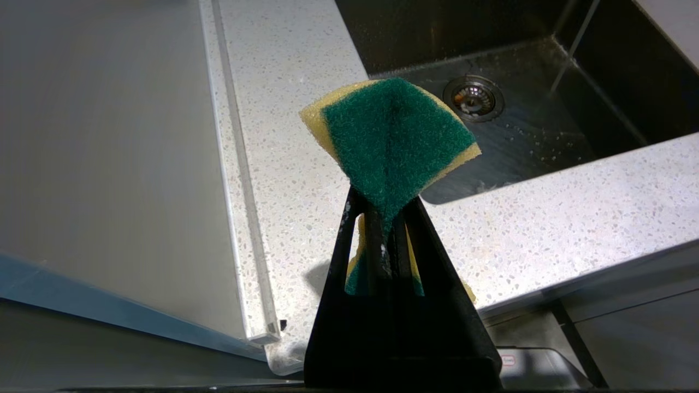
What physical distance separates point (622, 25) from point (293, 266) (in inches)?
23.11

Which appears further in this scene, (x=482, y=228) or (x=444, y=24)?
(x=444, y=24)

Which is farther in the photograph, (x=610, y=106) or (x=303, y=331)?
(x=610, y=106)

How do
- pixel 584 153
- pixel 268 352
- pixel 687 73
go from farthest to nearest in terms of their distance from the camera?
pixel 584 153 > pixel 687 73 > pixel 268 352

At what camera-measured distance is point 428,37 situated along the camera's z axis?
65.4 centimetres

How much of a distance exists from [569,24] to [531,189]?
0.558 metres

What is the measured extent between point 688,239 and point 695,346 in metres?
0.584

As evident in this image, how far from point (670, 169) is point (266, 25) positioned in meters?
0.466

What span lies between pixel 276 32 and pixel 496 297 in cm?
38.8

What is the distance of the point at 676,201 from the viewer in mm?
315

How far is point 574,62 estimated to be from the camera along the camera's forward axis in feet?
2.169

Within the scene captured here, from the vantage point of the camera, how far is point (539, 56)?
0.699 m

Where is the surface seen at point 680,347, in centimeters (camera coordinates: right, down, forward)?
(65.4, 29.0, 69.2)

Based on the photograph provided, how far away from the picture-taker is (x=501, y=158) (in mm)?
614

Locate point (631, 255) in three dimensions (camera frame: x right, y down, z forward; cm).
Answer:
(23.6, 4.5, 29.2)

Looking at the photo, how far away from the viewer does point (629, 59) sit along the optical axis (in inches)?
20.64

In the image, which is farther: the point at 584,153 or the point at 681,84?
the point at 584,153

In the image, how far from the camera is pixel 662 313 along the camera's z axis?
725 millimetres

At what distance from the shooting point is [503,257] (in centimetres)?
29.3

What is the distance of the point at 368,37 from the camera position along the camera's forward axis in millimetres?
622

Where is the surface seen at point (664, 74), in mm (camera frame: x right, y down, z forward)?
(425, -172, 472)

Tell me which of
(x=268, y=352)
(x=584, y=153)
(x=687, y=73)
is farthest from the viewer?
(x=584, y=153)

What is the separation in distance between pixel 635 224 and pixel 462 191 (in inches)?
11.56
